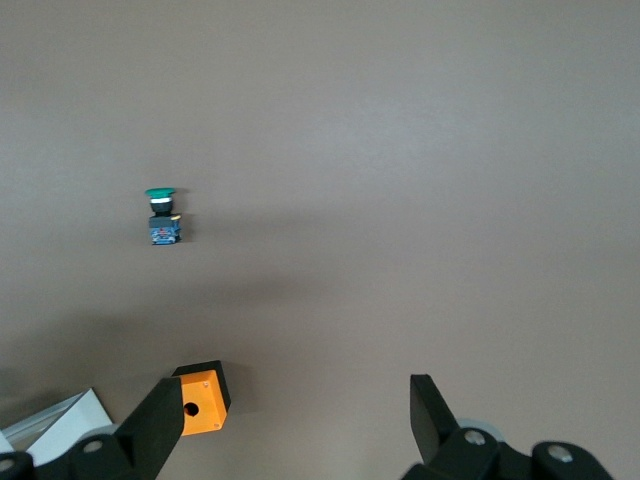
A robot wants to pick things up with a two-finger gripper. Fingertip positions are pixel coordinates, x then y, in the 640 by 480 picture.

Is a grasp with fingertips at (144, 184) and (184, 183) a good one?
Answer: No

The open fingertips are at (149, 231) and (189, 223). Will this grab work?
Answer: Yes

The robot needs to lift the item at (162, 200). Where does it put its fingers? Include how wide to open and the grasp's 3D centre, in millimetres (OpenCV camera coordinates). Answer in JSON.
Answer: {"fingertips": [[168, 185], [171, 245]], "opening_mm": 87, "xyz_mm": [-220, -37, 558]}

